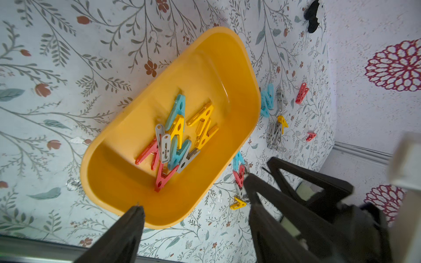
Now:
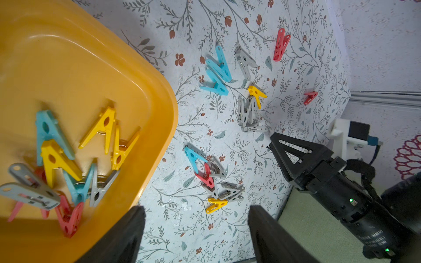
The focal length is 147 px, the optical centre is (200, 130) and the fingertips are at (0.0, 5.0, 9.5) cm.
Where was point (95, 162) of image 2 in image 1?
[188, 139]
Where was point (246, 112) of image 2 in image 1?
[274, 134]
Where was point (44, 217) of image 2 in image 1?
[150, 169]
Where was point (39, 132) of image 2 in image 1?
[176, 107]
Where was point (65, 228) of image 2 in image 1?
[159, 183]
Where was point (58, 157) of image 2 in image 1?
[182, 127]
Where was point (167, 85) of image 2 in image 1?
[259, 97]
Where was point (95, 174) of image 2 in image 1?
[188, 148]
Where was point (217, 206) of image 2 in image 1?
[238, 205]
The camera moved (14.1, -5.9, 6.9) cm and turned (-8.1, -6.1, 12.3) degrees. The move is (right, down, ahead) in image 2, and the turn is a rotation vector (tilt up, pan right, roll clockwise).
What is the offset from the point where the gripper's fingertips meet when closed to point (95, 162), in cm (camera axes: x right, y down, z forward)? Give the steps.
In image 1: (188, 139)
Lens distortion: small
Without the rotation = (188, 139) rotated by (8.1, 6.1, -12.3) degrees = (204, 119)
Disparity in x = 204 − 95 = 109 px
Pixels from centre = 204 − 200 = 4 px
Depth = (focal length × move right − pixels from centre × move ahead) ÷ disparity = (147 × 14.1 − 4 × 6.9) ÷ 109 = (2072.7 − 27.6) ÷ 109 = 2045.1 ÷ 109 = 18.8 cm
Right of the camera ≈ -13.4 cm
Down from the camera ≈ 3.8 cm
Offset = (right, down, depth) − fingertips = (-13.4, 3.8, 18.8) − (0.0, 5.0, 9.5) = (-13.4, -1.2, 9.3) cm
Between the fingers? no
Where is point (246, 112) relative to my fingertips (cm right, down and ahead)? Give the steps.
In image 1: (274, 134)
Lens distortion: small
Without the rotation = (274, 134) rotated by (8.1, 6.1, -12.3) degrees = (293, 94)
Disparity in x = 293 − 246 = 47 px
Pixels from centre = 293 − 200 = 93 px
Depth = (focal length × move right − pixels from centre × move ahead) ÷ disparity = (147 × 14.1 − 93 × 6.9) ÷ 47 = (2072.7 − 641.7) ÷ 47 = 1431 ÷ 47 = 30.4 cm
Right of the camera ≈ 9.7 cm
Down from the camera ≈ -3.4 cm
Offset = (right, down, depth) − fingertips = (9.7, -3.4, 30.4) − (0.0, 5.0, 9.5) = (9.7, -8.4, 20.9) cm
Between the fingers? no
